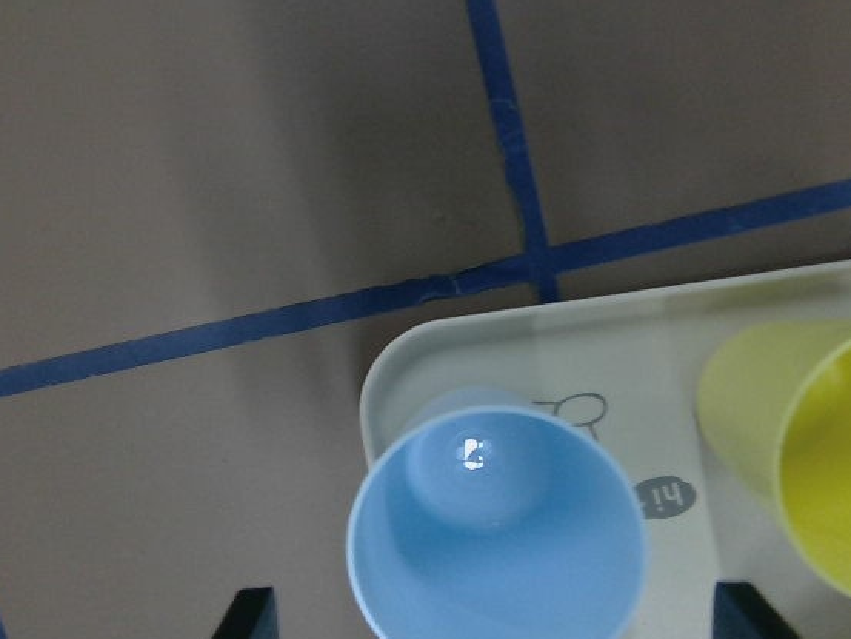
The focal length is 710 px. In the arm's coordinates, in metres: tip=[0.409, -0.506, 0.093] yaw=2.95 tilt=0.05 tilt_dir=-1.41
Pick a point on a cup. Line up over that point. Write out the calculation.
Cup: at (825, 448)
Spot straight below the gripper: (476, 489)
Error right in the picture ≈ 0.115 m
Error up in the picture ≈ 0.015 m
Picture right, in the arm's axes = (cos(yaw), sin(yaw)) = (cos(2.95), sin(2.95)) = (-0.982, 0.190)
Picture up, in the arm's axes = (-sin(yaw), cos(yaw)) = (-0.190, -0.982)
Move = error right × picture right + error up × picture up = 0.115 × (-0.982, 0.190) + 0.015 × (-0.190, -0.982) = (-0.116, 0.007) m
New position = tip + move = (0.409, -0.506) + (-0.116, 0.007) = (0.293, -0.499) m
Length of the move = √((-0.116)² + 0.007²) = 0.116 m
Lined up to begin with (within 0.02 m)? 0.116 ≥ 0.02, so no
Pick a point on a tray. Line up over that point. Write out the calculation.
Tray: at (613, 364)
Spot straight below the gripper: (476, 489)
Error right in the picture ≈ 0.049 m
Error up in the picture ≈ 0.043 m
Picture right, in the arm's axes = (cos(yaw), sin(yaw)) = (cos(2.95), sin(2.95)) = (-0.982, 0.190)
Picture up, in the arm's axes = (-sin(yaw), cos(yaw)) = (-0.190, -0.982)
Move = error right × picture right + error up × picture up = 0.049 × (-0.982, 0.190) + 0.043 × (-0.190, -0.982) = (-0.056, -0.033) m
New position = tip + move = (0.409, -0.506) + (-0.056, -0.033) = (0.353, -0.539) m
Length of the move = √((-0.056)² + (-0.033)²) = 0.065 m
Lined up to begin with (within 0.02 m)? 0.065 ≥ 0.02, so no
